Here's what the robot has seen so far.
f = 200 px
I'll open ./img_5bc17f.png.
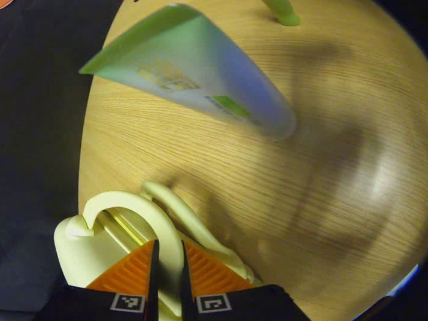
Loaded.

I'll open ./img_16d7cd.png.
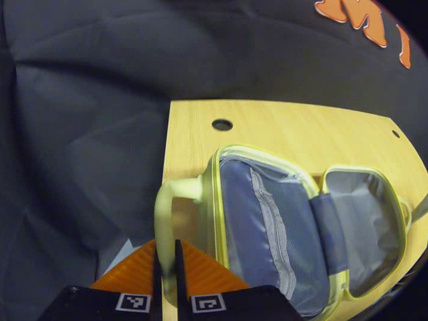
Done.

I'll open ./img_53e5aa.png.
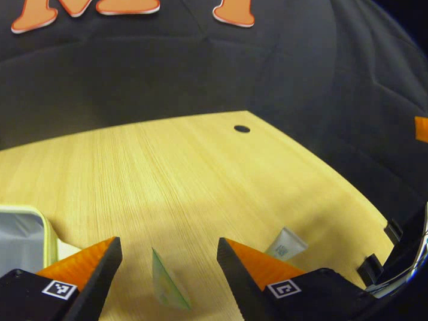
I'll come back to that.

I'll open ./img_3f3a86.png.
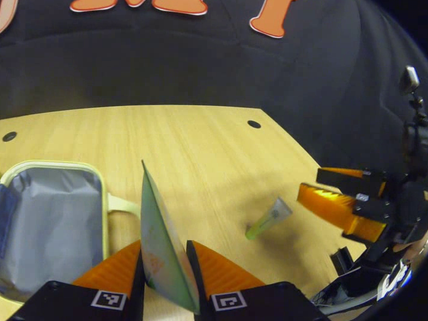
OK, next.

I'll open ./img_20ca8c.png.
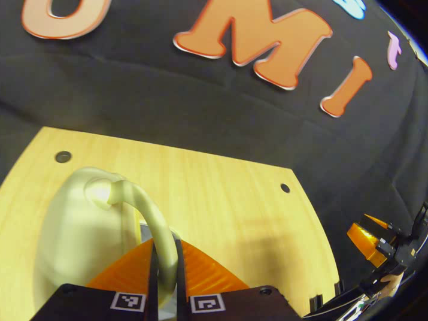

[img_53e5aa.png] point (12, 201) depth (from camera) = 0.24 m
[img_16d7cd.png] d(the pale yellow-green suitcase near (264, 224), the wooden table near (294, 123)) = 0.39 m
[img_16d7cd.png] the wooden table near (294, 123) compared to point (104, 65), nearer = point (104, 65)
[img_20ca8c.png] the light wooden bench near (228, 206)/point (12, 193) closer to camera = point (12, 193)
